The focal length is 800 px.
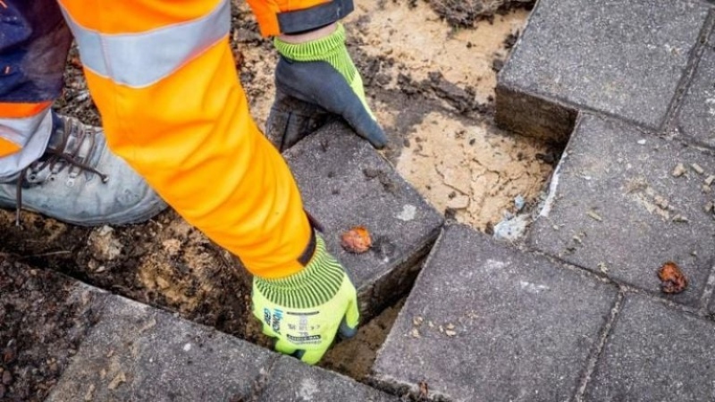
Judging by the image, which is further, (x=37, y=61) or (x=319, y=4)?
(x=319, y=4)

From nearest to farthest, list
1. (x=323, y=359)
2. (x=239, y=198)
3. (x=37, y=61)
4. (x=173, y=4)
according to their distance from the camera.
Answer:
1. (x=173, y=4)
2. (x=239, y=198)
3. (x=37, y=61)
4. (x=323, y=359)

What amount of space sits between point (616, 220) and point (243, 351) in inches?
46.0

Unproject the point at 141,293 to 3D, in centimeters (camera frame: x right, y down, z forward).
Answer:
(-69, 30, 256)

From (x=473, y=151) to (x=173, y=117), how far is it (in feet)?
5.12

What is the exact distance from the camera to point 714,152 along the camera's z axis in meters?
2.51

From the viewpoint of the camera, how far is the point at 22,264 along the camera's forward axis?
8.04 ft

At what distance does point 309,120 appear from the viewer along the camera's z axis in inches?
110

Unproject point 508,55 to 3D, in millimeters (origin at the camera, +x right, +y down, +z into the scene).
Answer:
(578, -557, 3068)

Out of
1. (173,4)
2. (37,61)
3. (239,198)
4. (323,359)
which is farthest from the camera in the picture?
(323,359)

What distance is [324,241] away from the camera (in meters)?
2.48

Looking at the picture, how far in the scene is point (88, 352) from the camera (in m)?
2.26

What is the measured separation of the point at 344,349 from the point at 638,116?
1209mm

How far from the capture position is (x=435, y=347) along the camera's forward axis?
7.25ft

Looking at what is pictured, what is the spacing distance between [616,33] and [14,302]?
2.14 meters

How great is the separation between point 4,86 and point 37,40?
16cm

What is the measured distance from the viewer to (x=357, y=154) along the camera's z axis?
266 cm

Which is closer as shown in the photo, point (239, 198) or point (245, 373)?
point (239, 198)

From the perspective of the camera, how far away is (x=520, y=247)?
2383 millimetres

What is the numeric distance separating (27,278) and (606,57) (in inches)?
78.8

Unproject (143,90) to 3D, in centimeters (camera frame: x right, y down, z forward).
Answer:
(-40, -21, 150)

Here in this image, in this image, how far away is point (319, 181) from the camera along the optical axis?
2611 millimetres
